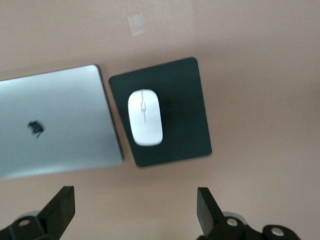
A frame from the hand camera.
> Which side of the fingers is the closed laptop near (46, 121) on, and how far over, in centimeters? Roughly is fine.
Left by 19 centimeters.
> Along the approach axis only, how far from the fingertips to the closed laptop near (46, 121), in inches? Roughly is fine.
10 inches.
